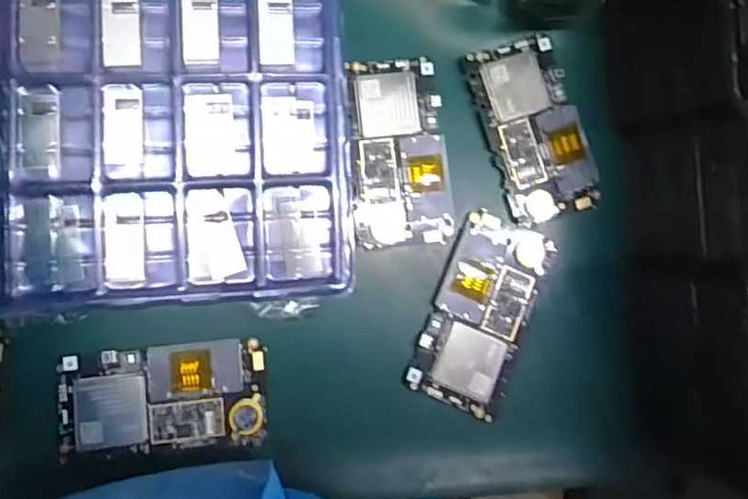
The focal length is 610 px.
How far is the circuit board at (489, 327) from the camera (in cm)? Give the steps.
Edge pixels: (512, 224), (445, 403)
Actual span: about 12.8 cm
Span in the image = sqrt((512 - 445)^2 + (403 - 224)^2) = 191 px
Depth = focal length * actual span / span in the image = 610 * 12.8 / 191 = 40.9 cm
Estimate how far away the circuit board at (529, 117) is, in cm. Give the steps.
Edge pixels: (506, 43), (563, 214)
Actual span: about 12.5 cm
Span in the image = sqrt((563 - 506)^2 + (214 - 43)^2) = 180 px
Depth = focal length * actual span / span in the image = 610 * 12.5 / 180 = 42.4 cm
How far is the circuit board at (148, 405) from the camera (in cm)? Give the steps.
Edge pixels: (56, 405), (265, 391)
Actual span: about 13.0 cm
Span in the image = sqrt((265 - 56)^2 + (405 - 391)^2) = 209 px
Depth = focal length * actual span / span in the image = 610 * 13.0 / 209 = 37.9 cm
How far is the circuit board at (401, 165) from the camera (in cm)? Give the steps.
Edge pixels: (393, 60), (408, 245)
Actual span: about 12.5 cm
Span in the image = sqrt((408 - 393)^2 + (245 - 60)^2) = 186 px
Depth = focal length * actual span / span in the image = 610 * 12.5 / 186 = 41.0 cm
